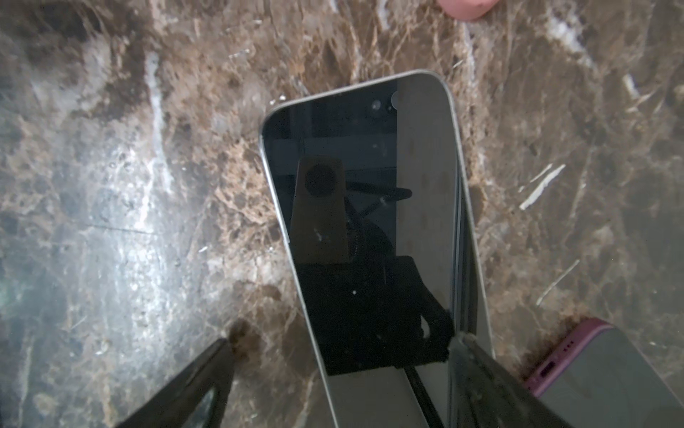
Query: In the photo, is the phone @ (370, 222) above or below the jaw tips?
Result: above
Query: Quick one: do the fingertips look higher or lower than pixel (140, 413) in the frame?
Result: higher
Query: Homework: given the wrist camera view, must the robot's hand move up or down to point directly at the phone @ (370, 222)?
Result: up
